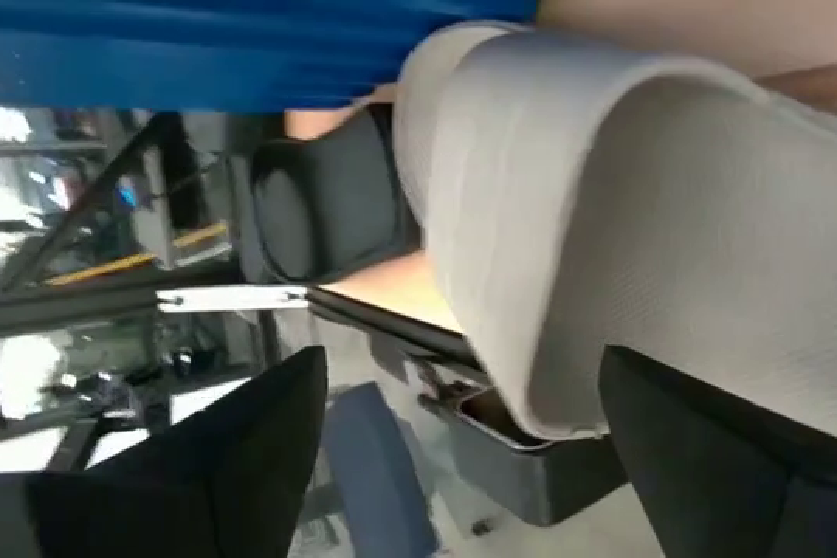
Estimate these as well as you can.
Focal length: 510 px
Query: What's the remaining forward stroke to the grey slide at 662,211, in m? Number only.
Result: 0.048
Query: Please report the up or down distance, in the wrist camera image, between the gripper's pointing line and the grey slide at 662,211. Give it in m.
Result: 0.023 up
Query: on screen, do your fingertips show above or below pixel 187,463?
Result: Above
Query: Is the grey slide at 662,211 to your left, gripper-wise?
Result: No
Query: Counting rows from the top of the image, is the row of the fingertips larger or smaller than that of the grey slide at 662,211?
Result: Larger
